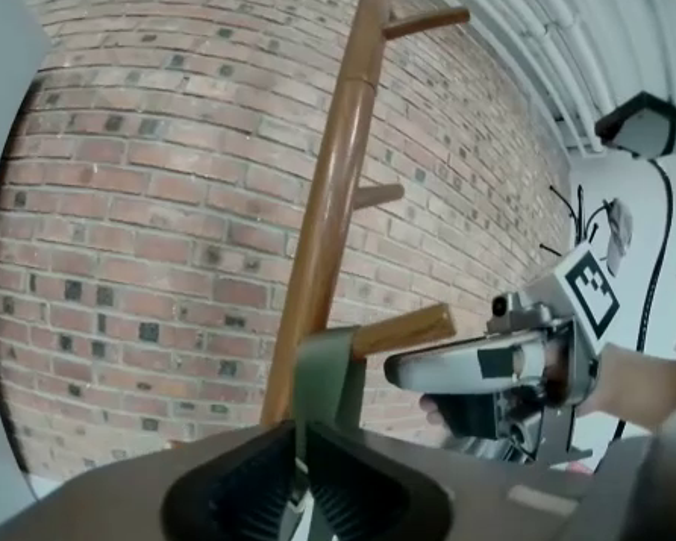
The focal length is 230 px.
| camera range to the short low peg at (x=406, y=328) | 12.0 cm |
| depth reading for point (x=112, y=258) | 31.9 cm |
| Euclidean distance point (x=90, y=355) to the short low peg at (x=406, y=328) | 58.7 cm |
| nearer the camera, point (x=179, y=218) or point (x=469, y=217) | Point (x=179, y=218) |
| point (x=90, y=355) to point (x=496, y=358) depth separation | 16.4 cm |
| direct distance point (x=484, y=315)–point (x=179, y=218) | 103.6 cm |
